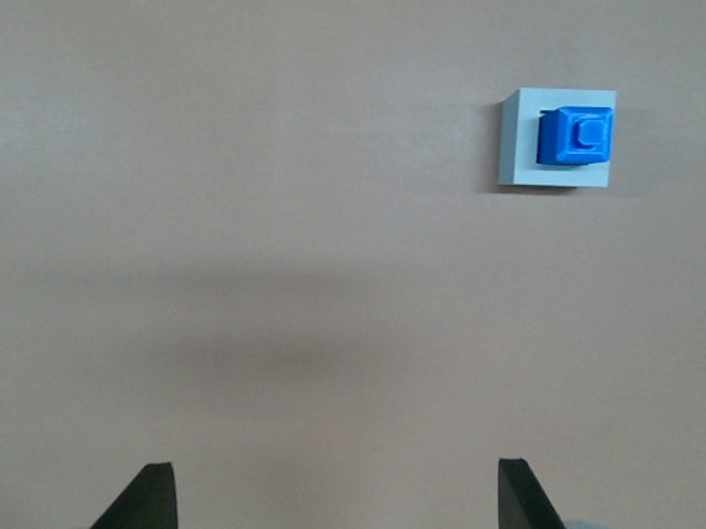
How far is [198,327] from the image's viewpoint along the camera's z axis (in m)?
0.640

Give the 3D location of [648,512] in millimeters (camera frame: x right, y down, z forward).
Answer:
(358, 301, 634)

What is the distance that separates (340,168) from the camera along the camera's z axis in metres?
0.606

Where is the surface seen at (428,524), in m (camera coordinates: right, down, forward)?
(0.092, 0.317, 0.654)

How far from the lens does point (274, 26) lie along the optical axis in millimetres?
591

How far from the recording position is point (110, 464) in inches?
26.37

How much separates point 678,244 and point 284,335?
458mm

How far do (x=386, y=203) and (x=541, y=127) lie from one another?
183 millimetres

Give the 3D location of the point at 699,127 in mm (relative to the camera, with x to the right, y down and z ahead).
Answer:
(378, -150, 574)

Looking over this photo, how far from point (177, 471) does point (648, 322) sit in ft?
1.921

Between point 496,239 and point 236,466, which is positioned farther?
point 236,466

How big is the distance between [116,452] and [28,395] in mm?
124

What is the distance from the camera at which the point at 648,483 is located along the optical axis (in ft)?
2.066

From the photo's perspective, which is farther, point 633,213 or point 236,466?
point 236,466

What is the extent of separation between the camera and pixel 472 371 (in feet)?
2.053

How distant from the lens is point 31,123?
0.622 metres

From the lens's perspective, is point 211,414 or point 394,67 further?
point 211,414

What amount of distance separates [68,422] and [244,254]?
303 millimetres

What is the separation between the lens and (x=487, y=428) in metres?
0.633

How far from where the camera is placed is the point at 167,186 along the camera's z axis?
0.621 metres

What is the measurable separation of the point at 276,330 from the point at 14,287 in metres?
0.311
